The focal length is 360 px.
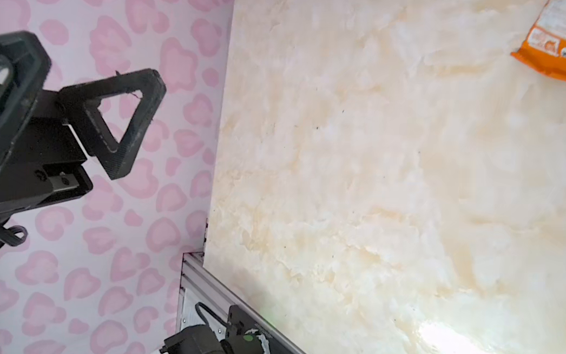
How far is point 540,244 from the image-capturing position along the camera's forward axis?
281mm

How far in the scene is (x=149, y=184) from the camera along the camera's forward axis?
2.416ft

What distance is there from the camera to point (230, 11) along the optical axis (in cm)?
78.2

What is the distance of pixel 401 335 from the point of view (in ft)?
1.21

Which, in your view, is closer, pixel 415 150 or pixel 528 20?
pixel 528 20

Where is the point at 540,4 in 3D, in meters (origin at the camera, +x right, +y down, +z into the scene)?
(0.208, -0.128, 0.306)

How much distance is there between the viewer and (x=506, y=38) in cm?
32.3

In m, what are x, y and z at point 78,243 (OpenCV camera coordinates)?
(-0.375, 0.119, 0.676)

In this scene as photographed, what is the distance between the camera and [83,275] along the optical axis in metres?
0.69

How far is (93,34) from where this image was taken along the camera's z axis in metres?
0.65

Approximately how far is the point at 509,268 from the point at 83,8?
0.69 meters

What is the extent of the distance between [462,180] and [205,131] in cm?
56.6

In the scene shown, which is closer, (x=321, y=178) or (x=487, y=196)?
(x=487, y=196)

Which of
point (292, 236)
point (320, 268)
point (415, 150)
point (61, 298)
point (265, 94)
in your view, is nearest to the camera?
point (415, 150)

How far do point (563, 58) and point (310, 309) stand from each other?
369 millimetres

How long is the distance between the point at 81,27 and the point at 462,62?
0.58m

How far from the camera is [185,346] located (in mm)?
465

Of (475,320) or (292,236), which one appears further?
(292,236)

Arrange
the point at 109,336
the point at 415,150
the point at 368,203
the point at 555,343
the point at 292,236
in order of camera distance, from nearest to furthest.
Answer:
the point at 555,343
the point at 415,150
the point at 368,203
the point at 292,236
the point at 109,336

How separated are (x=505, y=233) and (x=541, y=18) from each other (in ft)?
0.52

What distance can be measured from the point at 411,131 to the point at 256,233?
30.2 centimetres

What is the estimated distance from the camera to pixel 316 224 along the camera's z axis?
1.587 ft

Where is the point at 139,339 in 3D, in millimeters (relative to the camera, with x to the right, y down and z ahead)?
(-314, 336, 771)
